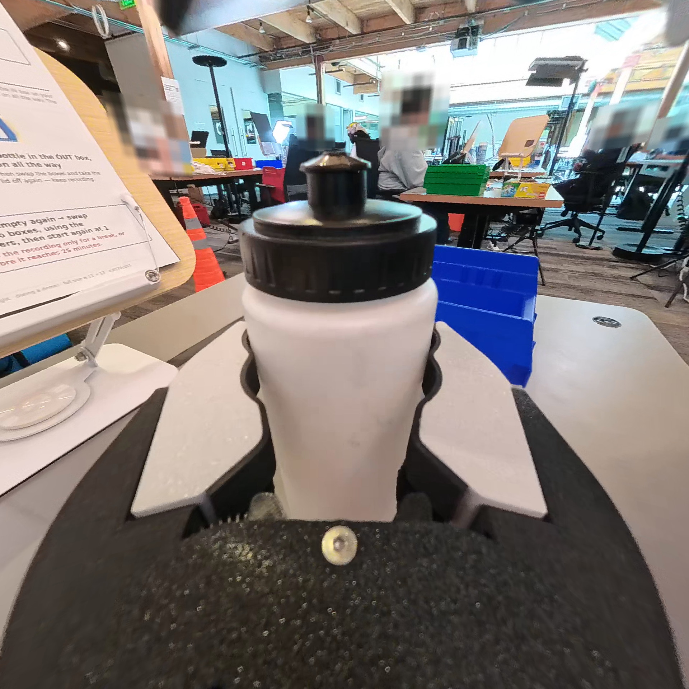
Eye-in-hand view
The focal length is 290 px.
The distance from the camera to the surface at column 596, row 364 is 361 millimetres.
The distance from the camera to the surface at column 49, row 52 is 4816 millimetres.
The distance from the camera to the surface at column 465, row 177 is 1416 millimetres.
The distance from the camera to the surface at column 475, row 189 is 1423 millimetres.
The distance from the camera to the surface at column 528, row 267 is 408 millimetres.
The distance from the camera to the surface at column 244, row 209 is 4833 millimetres.
